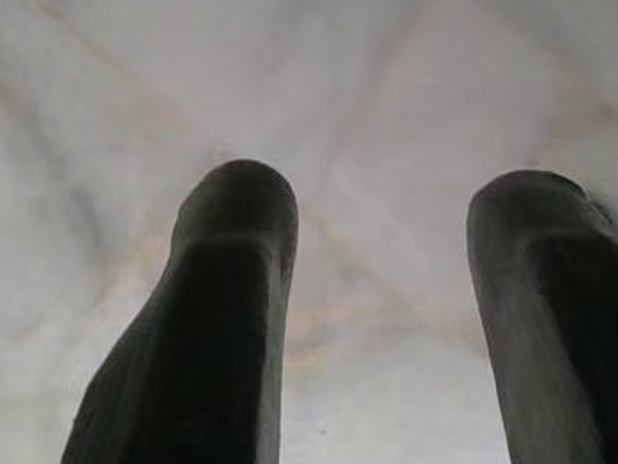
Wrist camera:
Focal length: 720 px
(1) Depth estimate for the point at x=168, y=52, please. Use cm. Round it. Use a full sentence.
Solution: The range from the camera to the point at x=168, y=52 is 67cm.
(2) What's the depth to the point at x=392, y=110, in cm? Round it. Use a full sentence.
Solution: From the viewpoint of this photo, the point at x=392, y=110 is 63cm away.
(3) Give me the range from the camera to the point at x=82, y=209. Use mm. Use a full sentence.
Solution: The distance from the camera to the point at x=82, y=209 is 723mm.
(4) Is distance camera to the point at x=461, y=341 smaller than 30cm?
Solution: Nope
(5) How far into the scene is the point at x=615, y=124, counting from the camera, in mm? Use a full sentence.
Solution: The depth of the point at x=615, y=124 is 585mm.
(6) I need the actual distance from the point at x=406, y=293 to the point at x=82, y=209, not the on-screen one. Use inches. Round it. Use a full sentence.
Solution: Taking depth into account, the point at x=406, y=293 and the point at x=82, y=209 are 13in apart.
